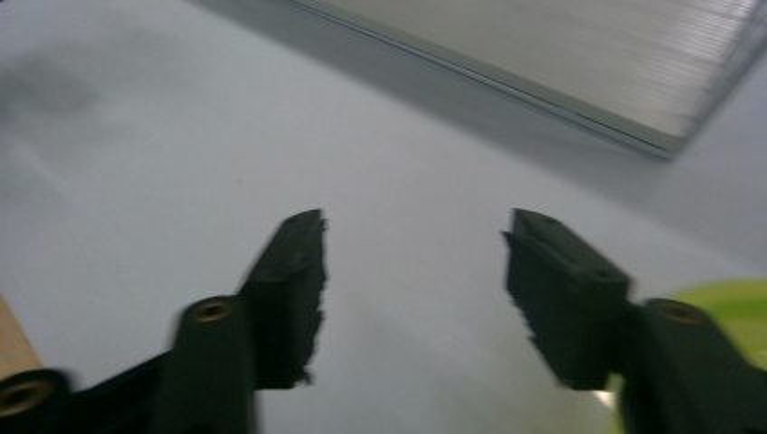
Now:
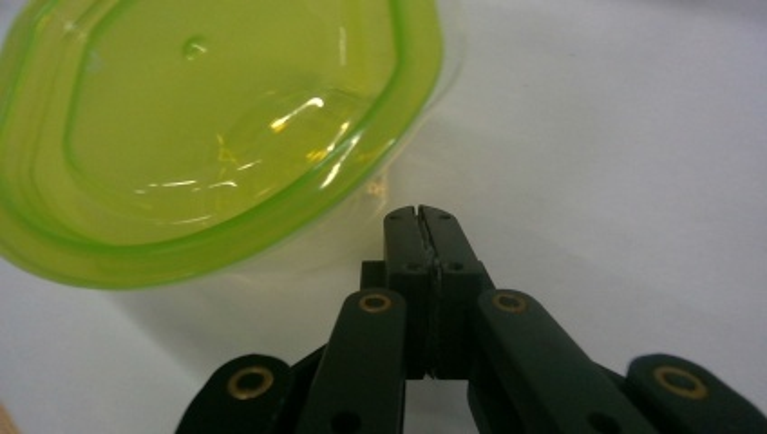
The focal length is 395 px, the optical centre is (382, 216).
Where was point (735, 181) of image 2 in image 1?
hidden
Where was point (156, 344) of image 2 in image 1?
hidden
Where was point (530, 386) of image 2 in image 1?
on the gripper
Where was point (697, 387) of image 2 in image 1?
on the gripper
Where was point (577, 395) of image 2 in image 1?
on the gripper
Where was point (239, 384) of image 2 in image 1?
on the gripper
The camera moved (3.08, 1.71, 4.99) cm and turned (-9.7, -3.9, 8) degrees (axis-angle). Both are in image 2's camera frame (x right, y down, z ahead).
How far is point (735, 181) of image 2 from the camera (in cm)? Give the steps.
Match in image 1: hidden, so can't triangulate
Estimated depth ≈ 10.8 cm
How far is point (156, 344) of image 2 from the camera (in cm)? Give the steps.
Match in image 1: hidden, so can't triangulate
Estimated depth ≈ 12.8 cm
